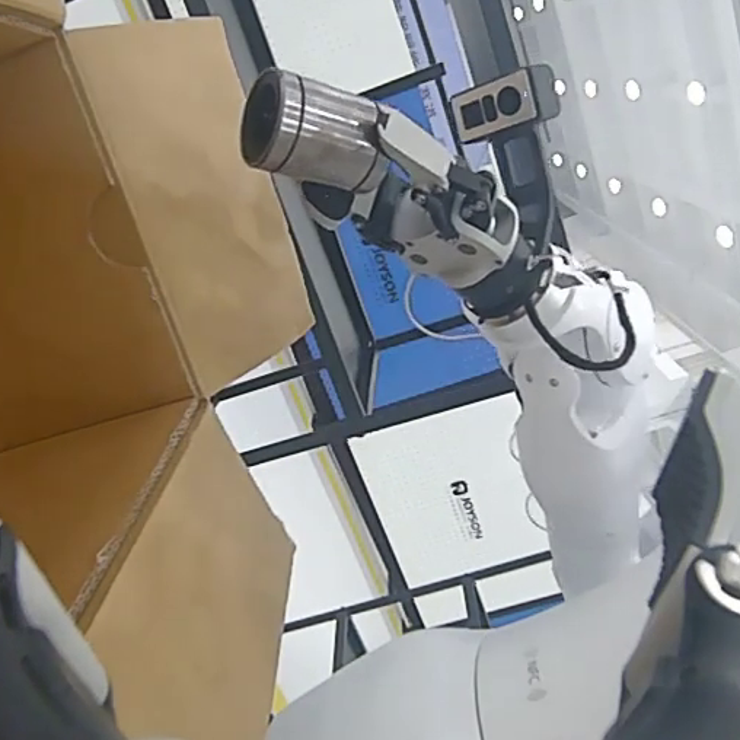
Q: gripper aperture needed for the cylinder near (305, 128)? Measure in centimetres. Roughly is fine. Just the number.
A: 5
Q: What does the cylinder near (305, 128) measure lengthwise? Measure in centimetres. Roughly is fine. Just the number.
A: 8
